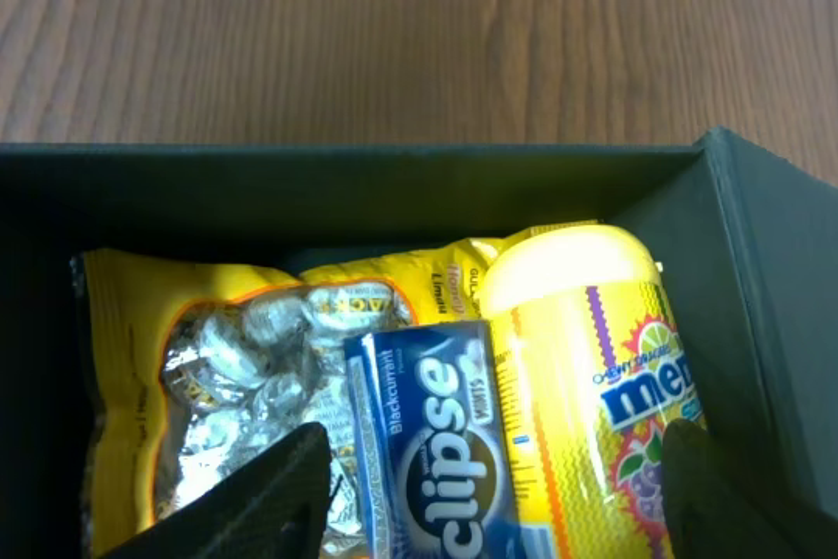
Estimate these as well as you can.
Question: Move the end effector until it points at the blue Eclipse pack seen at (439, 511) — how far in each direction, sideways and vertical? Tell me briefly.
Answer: Correction is 0.5 in left and 1.4 in down.

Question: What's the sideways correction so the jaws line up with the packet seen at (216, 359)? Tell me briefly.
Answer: Roughly 3.0 in left.

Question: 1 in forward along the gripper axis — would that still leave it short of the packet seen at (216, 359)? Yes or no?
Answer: Yes.

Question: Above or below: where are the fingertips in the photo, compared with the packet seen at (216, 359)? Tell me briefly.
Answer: The fingertips appear below the packet seen at (216, 359) in the photo.

